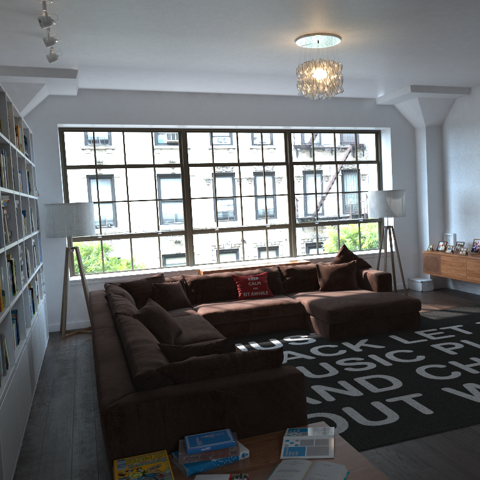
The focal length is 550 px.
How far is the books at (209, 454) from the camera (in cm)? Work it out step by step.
Opposite edges: (178, 452), (238, 444)
Real size ≈ 29.1 cm
Size in the image = sqrt((238 - 178)^2 + (452 - 444)^2) = 61 px
Distance from the camera = focal length * real size / size in the image = 550 * 29.1 / 61 = 262.4 cm
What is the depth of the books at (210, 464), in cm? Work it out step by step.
Opposite edges: (175, 463), (249, 453)
Real size ≈ 36.1 cm
Size in the image = sqrt((249 - 175)^2 + (463 - 453)^2) = 75 px
Distance from the camera = focal length * real size / size in the image = 550 * 36.1 / 75 = 264.7 cm
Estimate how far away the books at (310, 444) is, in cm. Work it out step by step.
Opposite edges: (282, 443), (333, 443)
Real size ≈ 26.1 cm
Size in the image = 333 - 282 = 51 px
Distance from the camera = focal length * real size / size in the image = 550 * 26.1 / 51 = 281.5 cm
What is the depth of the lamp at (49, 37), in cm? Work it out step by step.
Opposite edges: (45, 18), (51, 47)
Real size ≈ 24.3 cm
Size in the image = sqrt((51 - 45)^2 + (47 - 18)^2) = 30 px
Distance from the camera = focal length * real size / size in the image = 550 * 24.3 / 30 = 445.5 cm
